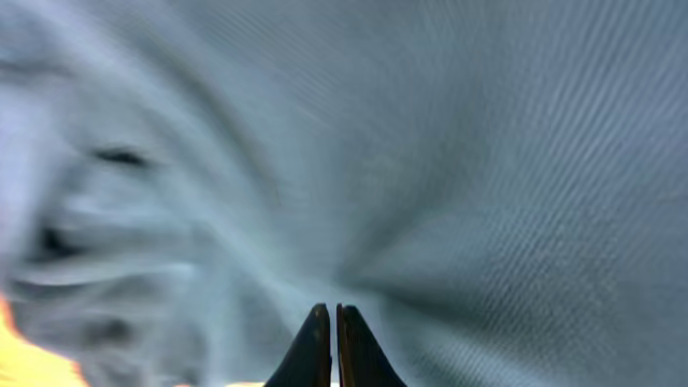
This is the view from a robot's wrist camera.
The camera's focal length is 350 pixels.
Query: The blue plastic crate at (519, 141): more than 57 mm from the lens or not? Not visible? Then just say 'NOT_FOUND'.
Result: NOT_FOUND
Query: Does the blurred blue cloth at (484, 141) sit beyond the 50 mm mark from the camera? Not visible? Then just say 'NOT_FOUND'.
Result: Yes
